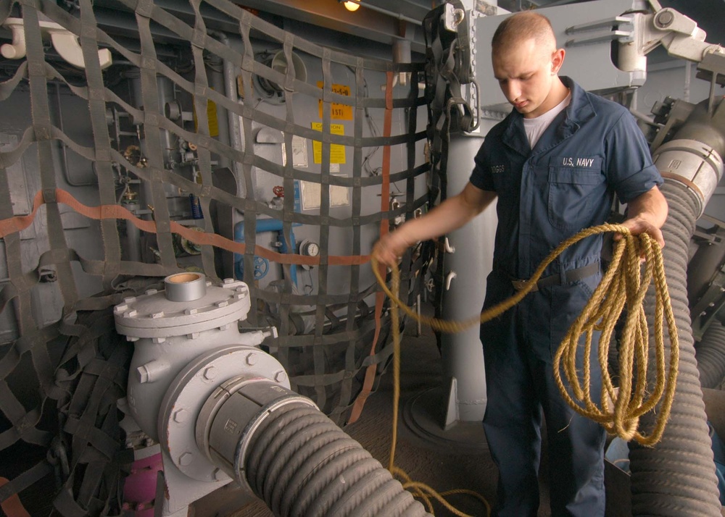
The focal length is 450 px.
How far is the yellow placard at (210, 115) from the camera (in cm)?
308.5
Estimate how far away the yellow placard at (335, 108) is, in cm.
344.6
